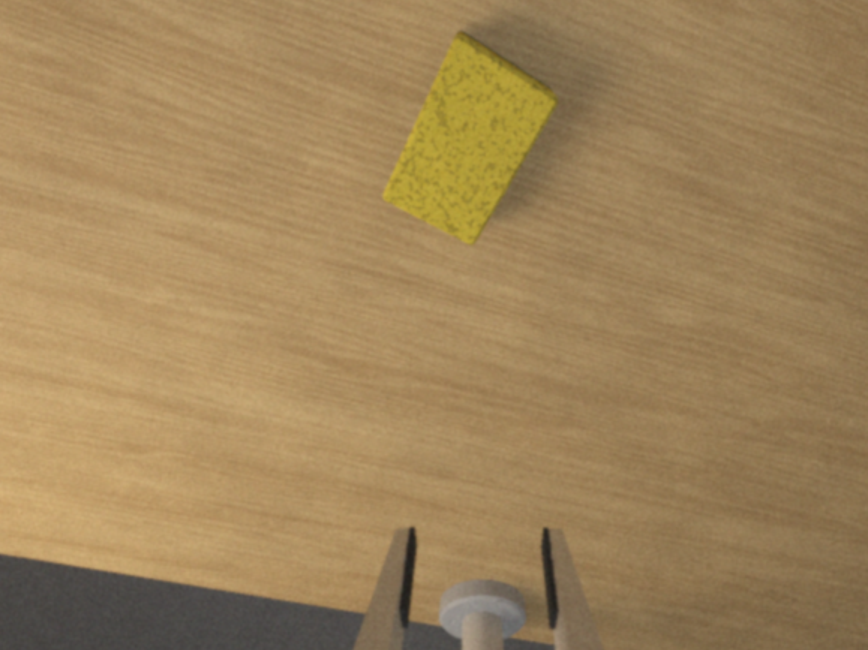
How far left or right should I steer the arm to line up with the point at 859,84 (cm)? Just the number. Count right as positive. 19.2
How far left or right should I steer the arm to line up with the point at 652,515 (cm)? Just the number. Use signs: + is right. 15.6
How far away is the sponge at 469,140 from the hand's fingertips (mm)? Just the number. 193
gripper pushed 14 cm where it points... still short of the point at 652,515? yep
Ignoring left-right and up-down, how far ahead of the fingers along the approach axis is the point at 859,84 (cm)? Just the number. 21.4
